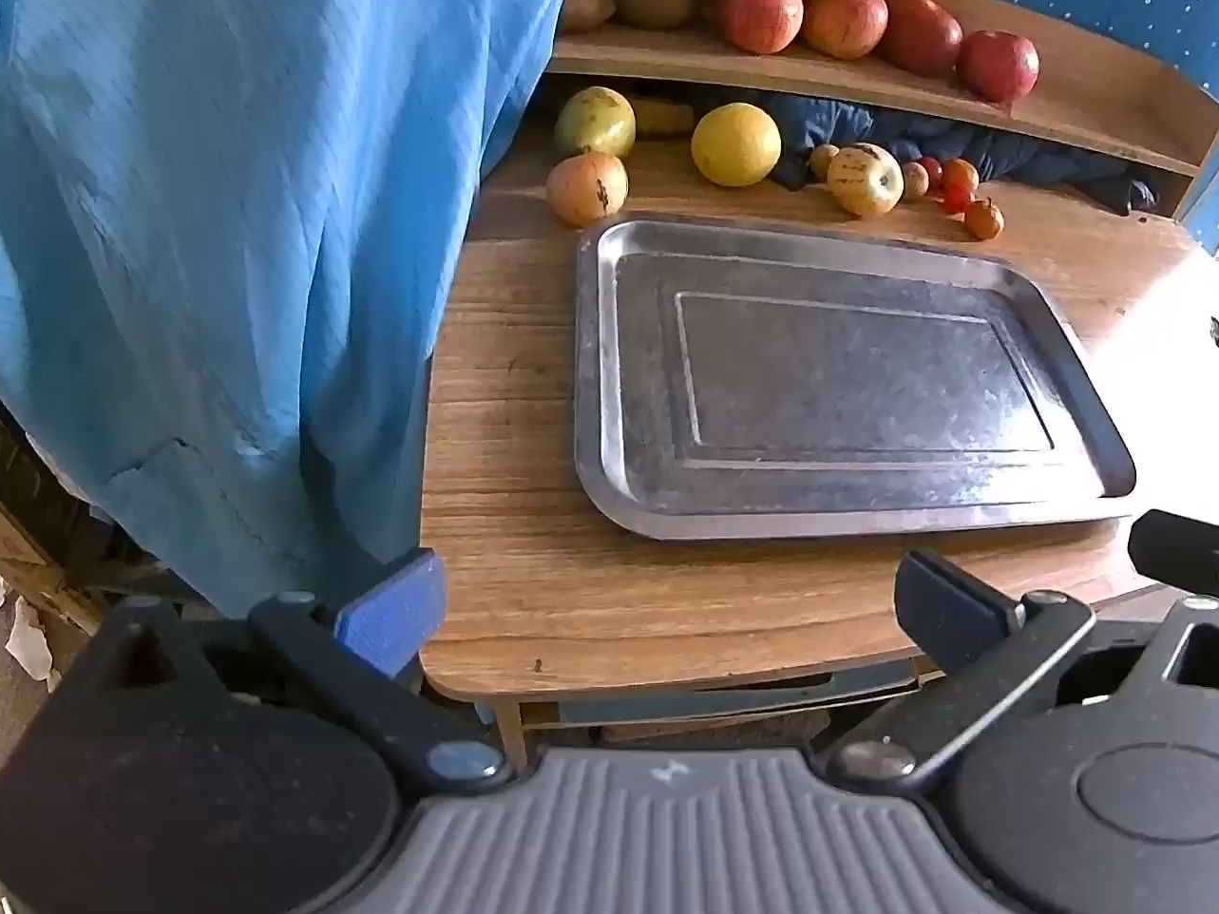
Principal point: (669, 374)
Query: What are the coordinates, in metres, of the green pear in a camera-centered frame with axes x right, y down, z forward?
Result: -0.046, -0.158, 0.411
Query: What is the position of the yellow lemon in metres, measured from the camera along the axes x right, y down, z forward?
Result: 0.041, -0.150, 0.428
